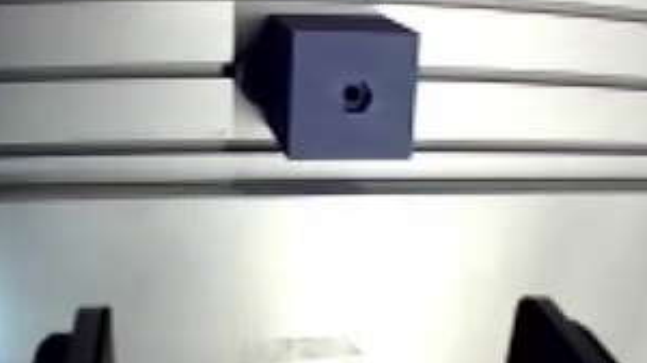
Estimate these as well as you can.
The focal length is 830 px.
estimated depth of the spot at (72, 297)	53.2 centimetres
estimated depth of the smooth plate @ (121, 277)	53.6 centimetres
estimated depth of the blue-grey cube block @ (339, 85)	46.3 centimetres
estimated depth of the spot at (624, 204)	60.4 centimetres
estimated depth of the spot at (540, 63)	56.2 centimetres
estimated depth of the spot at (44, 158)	51.0 centimetres
